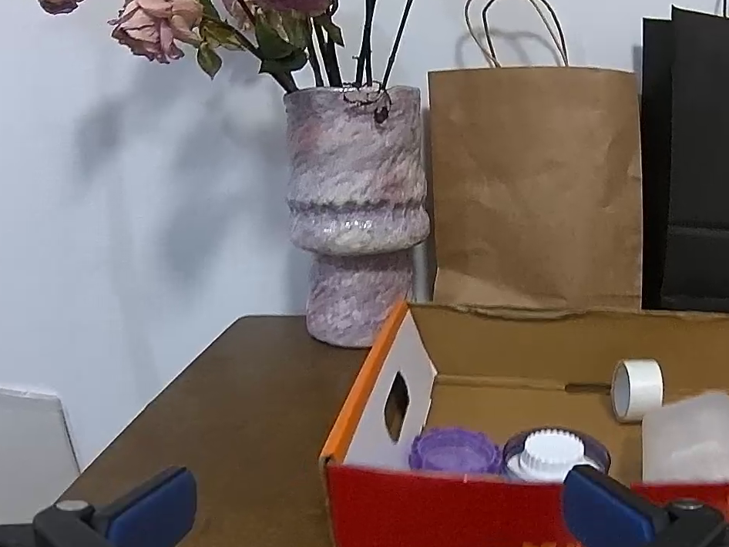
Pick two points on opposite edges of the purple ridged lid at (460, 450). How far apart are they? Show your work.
Actual size ~ 5.4 cm
Edge pixels: (411, 447), (500, 453)
Size in the image = sqrt((500 - 411)**2 + (453 - 447)**2) = 89 px
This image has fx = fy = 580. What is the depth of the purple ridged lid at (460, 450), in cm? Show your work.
Depth = focal length * actual size / size in the image = 580 * 5.4 / 89 = 35.2 cm
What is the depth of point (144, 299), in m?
0.704
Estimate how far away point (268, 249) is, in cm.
65.3
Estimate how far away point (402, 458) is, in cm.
33.5
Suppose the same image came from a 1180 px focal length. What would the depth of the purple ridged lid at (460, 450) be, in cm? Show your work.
Depth = focal length * actual size / size in the image = 1180 * 5.4 / 89 = 71.6 cm
